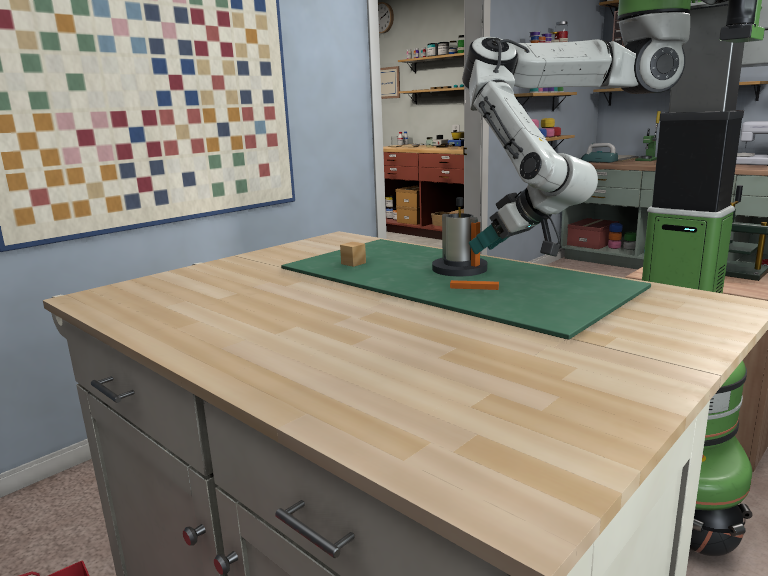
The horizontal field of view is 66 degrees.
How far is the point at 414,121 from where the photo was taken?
6243 millimetres

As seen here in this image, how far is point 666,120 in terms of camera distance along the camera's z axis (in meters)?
1.602

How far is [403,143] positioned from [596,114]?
218.8 cm

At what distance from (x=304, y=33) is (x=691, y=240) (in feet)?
6.130

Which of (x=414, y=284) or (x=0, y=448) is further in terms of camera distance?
(x=0, y=448)

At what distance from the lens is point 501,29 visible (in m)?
3.708

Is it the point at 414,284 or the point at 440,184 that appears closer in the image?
the point at 414,284

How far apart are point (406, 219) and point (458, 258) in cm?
475.5

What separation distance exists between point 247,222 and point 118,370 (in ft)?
5.363

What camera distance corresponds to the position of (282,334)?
3.089 feet

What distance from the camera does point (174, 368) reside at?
0.830 metres

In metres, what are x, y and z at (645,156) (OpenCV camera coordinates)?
(1.994, -1.003, 4.477)

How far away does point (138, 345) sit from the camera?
3.017ft

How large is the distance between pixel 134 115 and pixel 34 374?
986 mm

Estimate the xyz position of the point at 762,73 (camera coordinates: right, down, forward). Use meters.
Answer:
(2.619, -1.484, 4.063)

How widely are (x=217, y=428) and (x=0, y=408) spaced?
1.622m

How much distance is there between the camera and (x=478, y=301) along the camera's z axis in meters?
1.034

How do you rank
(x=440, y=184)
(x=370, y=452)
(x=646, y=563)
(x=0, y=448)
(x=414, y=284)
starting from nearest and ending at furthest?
1. (x=370, y=452)
2. (x=646, y=563)
3. (x=414, y=284)
4. (x=0, y=448)
5. (x=440, y=184)

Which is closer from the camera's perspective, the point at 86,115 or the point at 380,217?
the point at 86,115

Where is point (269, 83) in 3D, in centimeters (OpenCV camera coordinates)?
(-49.3, -88.0, 252.8)

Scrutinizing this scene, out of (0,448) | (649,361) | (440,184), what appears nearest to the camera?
(649,361)

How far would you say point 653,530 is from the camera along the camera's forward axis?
67.7 centimetres

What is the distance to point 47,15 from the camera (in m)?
1.884
